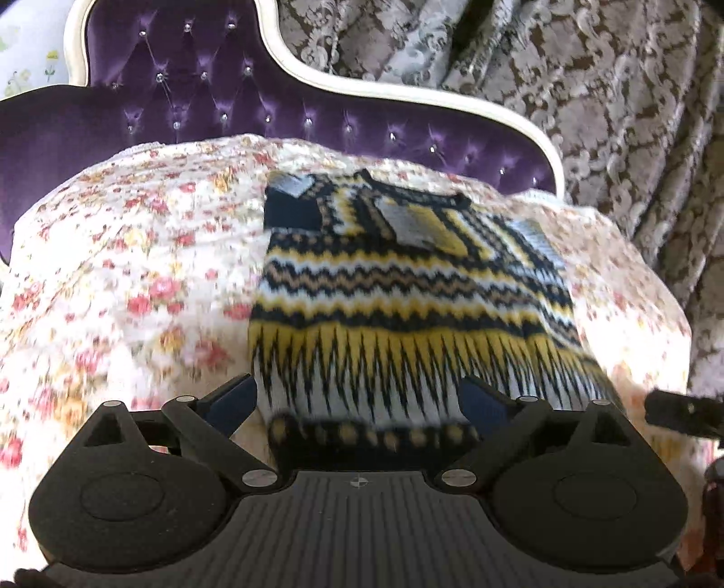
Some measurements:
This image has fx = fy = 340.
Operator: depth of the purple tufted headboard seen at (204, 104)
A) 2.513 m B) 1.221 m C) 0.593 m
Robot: C
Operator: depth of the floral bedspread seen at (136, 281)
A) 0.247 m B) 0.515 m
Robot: A
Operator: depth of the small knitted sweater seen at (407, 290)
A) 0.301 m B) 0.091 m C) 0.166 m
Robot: A
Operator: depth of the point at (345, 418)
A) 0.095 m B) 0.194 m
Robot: B
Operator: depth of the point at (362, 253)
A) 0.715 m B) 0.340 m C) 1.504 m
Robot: B
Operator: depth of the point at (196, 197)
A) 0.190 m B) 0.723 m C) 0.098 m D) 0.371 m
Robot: D
